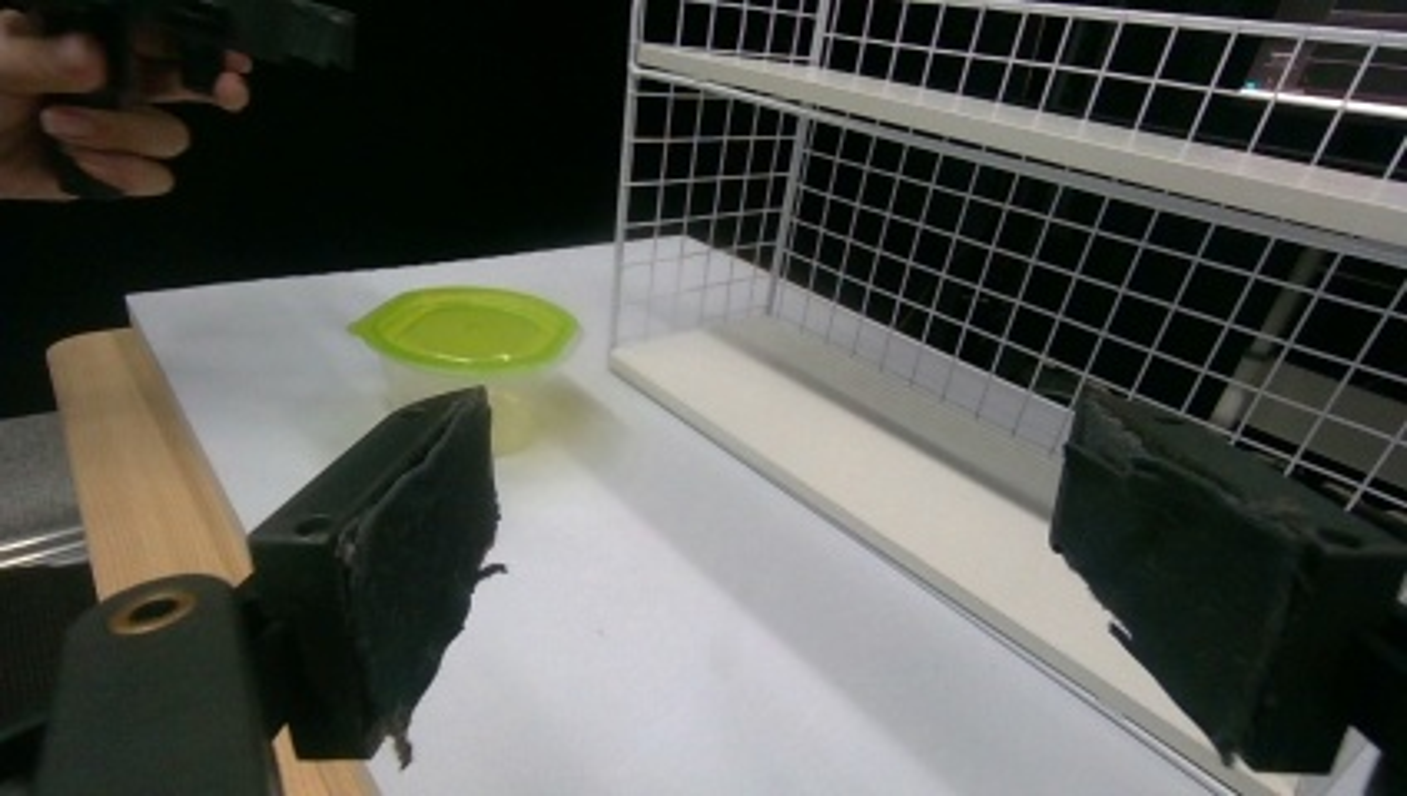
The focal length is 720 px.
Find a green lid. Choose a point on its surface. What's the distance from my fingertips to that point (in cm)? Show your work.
Where the fingertips would meet: pixel (759, 439), depth ≈ 11.2 cm
Green lid: pixel (452, 330), depth ≈ 36.8 cm
Forward = object depth - fingertip depth = 36.8 - 11.2 = 25.6 cm
Right of the fingertips ≈ -13.6 cm
Down from the fingertips ≈ -4.1 cm
Total distance = √(forward² + right² + down²) = √(25.6² + (-13.6)² + (-4.1)²) = 29.3 cm
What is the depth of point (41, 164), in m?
0.32
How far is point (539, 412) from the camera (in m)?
0.42
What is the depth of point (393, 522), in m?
0.07
